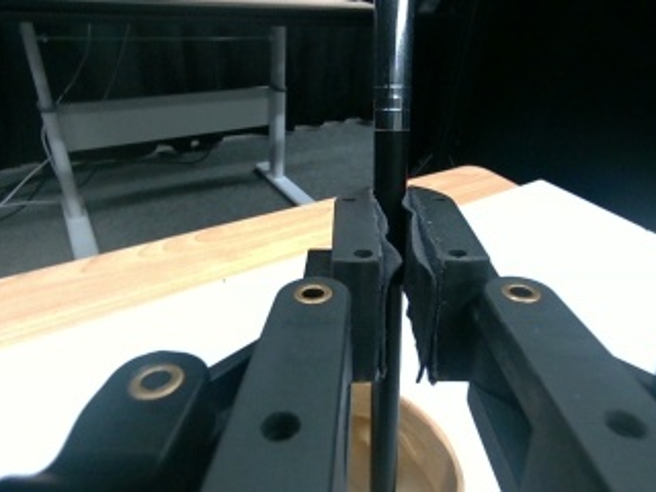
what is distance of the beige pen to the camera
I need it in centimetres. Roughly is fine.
Beige pen not visible

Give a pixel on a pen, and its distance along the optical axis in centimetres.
(390, 154), 10 cm

